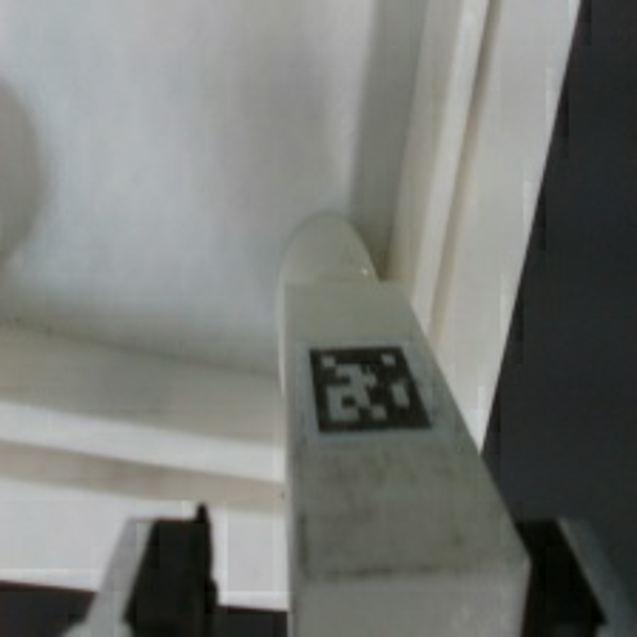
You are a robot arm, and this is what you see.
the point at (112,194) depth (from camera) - 13.4 centimeters
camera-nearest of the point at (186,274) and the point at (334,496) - the point at (334,496)
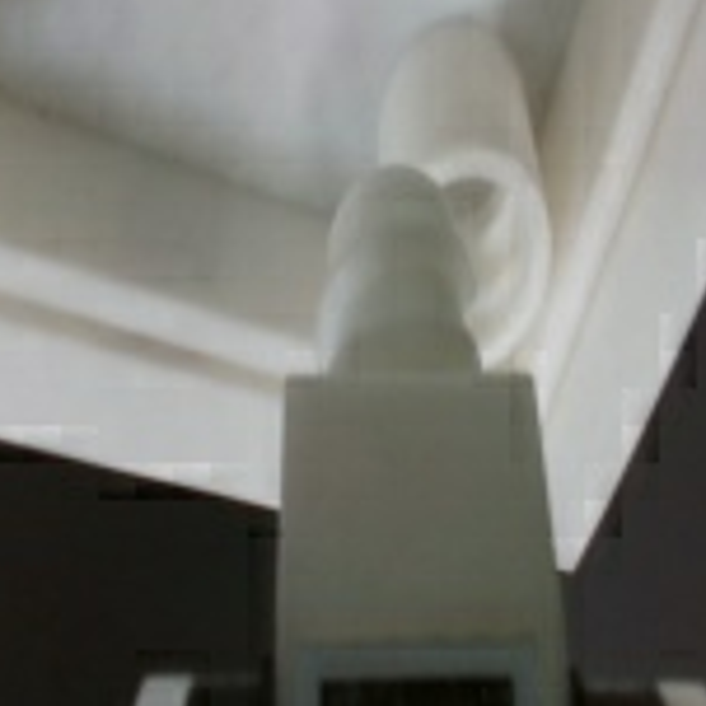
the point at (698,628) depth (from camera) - 24.0 centimeters
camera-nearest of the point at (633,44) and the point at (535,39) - the point at (633,44)
